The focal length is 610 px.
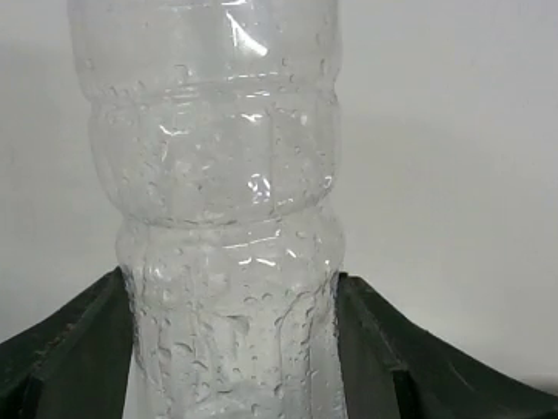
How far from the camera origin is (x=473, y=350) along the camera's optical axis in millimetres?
384

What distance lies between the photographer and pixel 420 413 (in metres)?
0.07

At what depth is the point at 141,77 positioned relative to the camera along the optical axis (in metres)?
0.14

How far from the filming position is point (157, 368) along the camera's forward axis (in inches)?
5.84

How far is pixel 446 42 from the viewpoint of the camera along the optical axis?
427 mm

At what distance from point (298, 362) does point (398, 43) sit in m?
0.32

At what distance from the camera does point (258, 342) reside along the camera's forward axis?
5.86 inches

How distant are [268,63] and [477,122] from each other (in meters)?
0.31

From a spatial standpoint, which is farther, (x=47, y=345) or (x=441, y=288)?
(x=441, y=288)

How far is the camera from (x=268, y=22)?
144 mm

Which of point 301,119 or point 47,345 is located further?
point 301,119

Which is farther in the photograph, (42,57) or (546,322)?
(546,322)

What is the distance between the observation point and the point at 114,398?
0.13 metres

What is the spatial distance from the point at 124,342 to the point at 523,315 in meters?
0.33

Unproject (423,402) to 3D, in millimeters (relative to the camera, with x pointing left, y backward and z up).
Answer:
(-17, -73, -23)

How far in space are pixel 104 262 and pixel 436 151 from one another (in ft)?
0.74

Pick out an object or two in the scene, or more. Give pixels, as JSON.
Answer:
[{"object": "plain clear plastic bottle", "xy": [211, 136]}]

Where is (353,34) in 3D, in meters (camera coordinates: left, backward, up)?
(-0.050, -0.409, 0.118)
